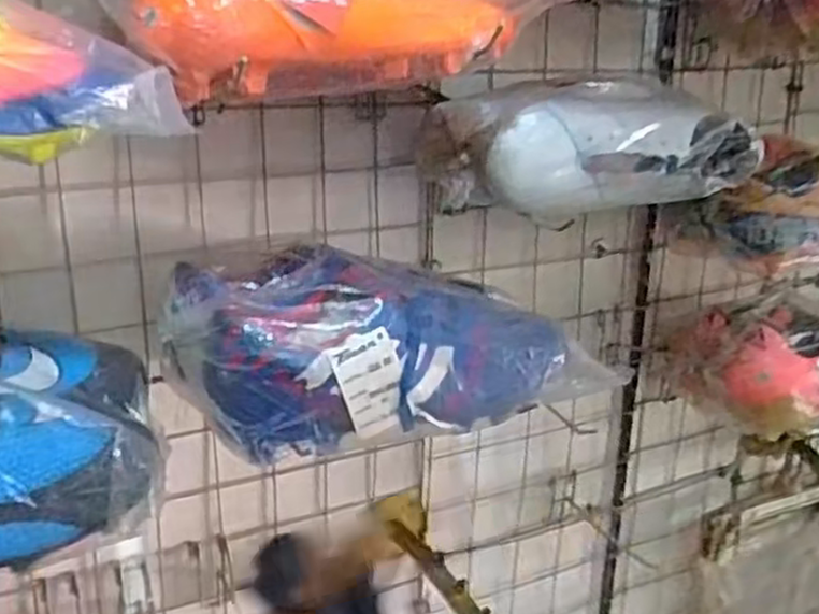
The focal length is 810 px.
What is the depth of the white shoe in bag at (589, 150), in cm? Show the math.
Endpoints: (425, 178), (742, 120)
Physical size ≈ 24.2 cm
Size in the image = √((742 - 425)² + (178 - 120)²) = 322 px
Distance from the camera = focal length × physical size / size in the image = 810 × 24.2 / 322 = 60.9 cm
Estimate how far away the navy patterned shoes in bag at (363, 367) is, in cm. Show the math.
Endpoints: (168, 382), (558, 322)
Physical size ≈ 26.0 cm
Size in the image = √((558 - 168)² + (382 - 322)²) = 395 px
Distance from the camera = focal length × physical size / size in the image = 810 × 26.0 / 395 = 53.3 cm
